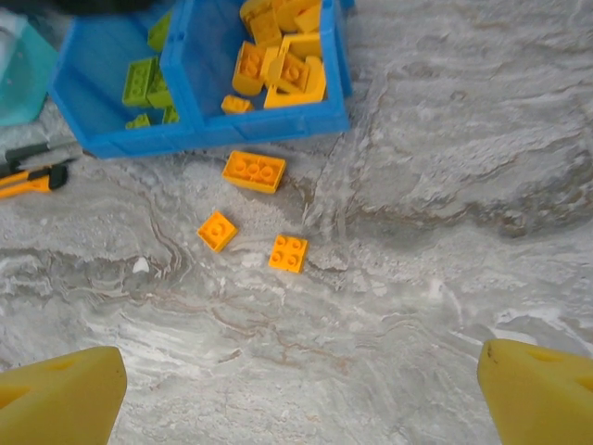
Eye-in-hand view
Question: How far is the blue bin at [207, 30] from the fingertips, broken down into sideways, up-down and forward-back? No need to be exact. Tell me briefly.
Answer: You'd move 0.09 metres to the left, 0.09 metres up and 0.35 metres forward.

